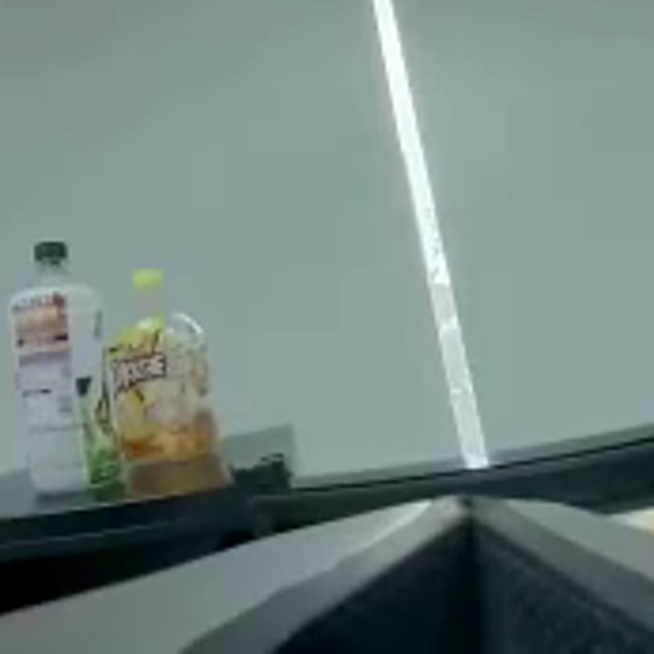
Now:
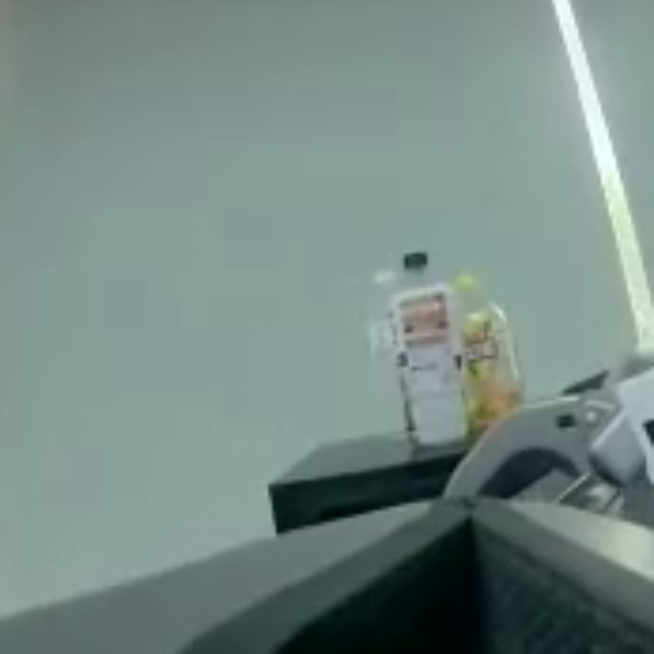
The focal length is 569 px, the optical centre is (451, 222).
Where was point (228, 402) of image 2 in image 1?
out of view
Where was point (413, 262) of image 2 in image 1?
[50, 255]
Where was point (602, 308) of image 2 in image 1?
[398, 307]
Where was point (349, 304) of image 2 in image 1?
[106, 301]
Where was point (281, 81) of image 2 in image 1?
[51, 44]
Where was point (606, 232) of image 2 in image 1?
[406, 221]
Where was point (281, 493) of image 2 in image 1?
out of view
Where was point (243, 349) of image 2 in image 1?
out of view
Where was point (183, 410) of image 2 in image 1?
out of view
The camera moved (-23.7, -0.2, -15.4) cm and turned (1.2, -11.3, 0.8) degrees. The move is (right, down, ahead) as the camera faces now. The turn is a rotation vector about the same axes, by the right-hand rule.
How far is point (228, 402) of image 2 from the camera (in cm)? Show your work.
In image 1: out of view, so can't triangulate
Depth ≈ 124.0 cm
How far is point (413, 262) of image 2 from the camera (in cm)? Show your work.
In image 1: (50, 255)
Lens distortion: too large to triangulate
Depth ≈ 69.8 cm
